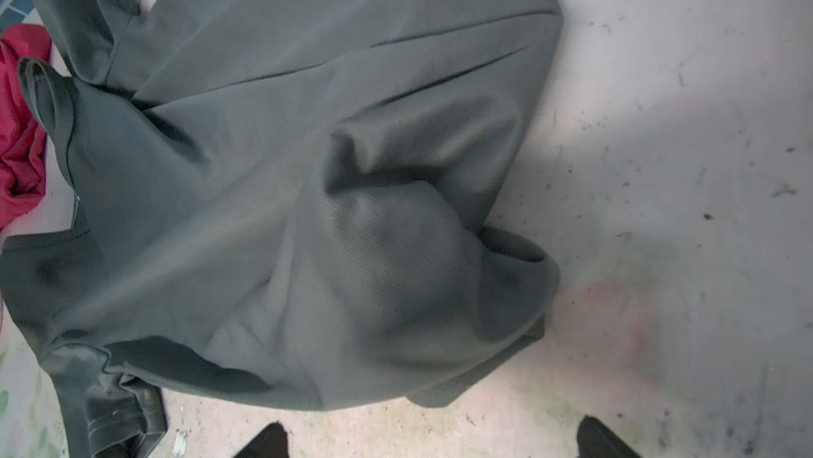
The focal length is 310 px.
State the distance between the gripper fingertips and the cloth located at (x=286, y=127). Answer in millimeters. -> 182 millimeters
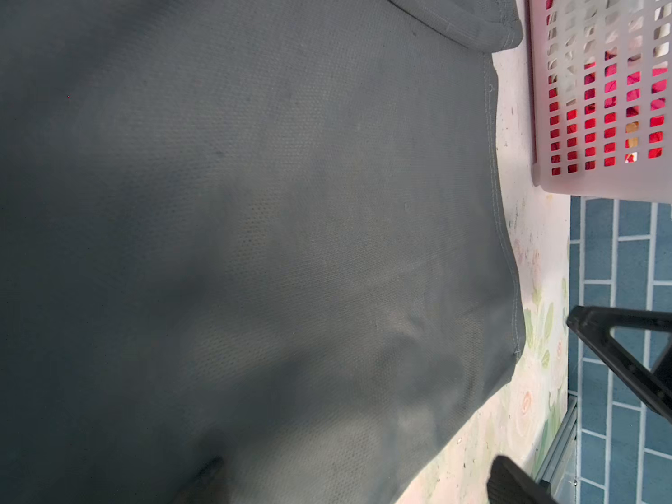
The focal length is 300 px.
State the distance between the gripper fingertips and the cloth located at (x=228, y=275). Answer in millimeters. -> 69 millimeters
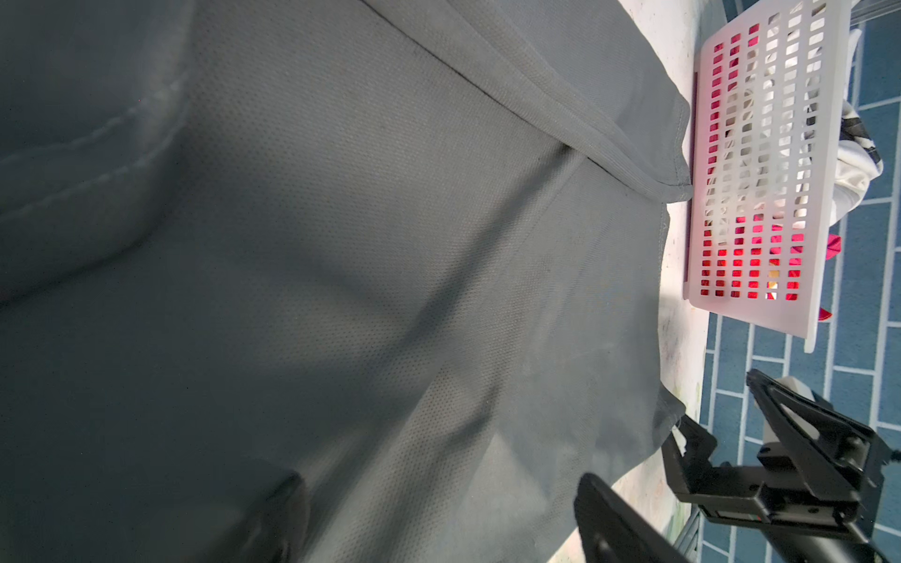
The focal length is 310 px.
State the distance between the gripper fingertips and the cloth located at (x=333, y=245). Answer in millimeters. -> 76 millimeters
